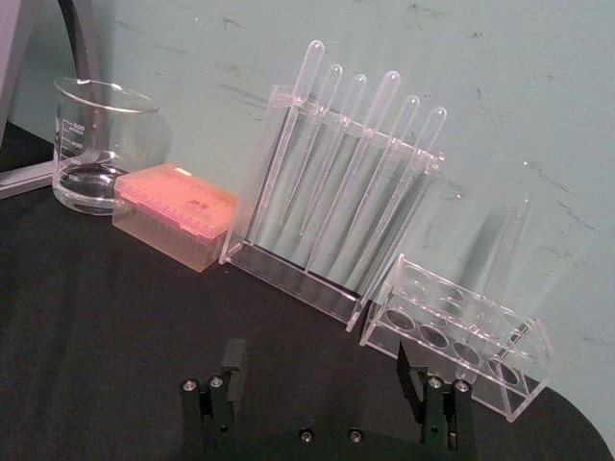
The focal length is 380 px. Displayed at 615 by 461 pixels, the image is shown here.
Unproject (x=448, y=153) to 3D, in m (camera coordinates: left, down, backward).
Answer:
(-0.137, -0.075, -0.362)

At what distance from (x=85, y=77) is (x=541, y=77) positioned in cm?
44.6

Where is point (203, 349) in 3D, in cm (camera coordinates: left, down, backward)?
(8.0, 9.3, -29.6)

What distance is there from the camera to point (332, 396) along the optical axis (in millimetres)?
300

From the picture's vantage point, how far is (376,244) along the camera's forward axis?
16.34 inches

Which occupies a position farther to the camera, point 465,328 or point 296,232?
point 296,232

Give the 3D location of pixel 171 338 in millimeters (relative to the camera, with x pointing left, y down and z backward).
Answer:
(104, 84, -294)

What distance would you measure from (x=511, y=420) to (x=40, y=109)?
0.642 meters

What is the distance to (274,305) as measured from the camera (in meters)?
0.371

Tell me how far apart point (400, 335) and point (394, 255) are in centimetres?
9.1

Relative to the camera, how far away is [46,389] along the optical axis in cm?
22.9

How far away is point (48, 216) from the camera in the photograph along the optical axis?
1.201 ft

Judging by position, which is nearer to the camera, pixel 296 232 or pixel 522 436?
pixel 522 436

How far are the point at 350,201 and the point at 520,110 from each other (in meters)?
0.176

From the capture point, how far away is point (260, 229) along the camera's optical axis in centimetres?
44.9

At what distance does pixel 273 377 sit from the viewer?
0.970 ft

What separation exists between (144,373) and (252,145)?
10.04 inches

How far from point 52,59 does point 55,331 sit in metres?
0.366

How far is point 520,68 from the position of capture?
1.047ft

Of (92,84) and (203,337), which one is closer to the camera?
(203,337)

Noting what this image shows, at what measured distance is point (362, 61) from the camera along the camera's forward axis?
13.97 inches
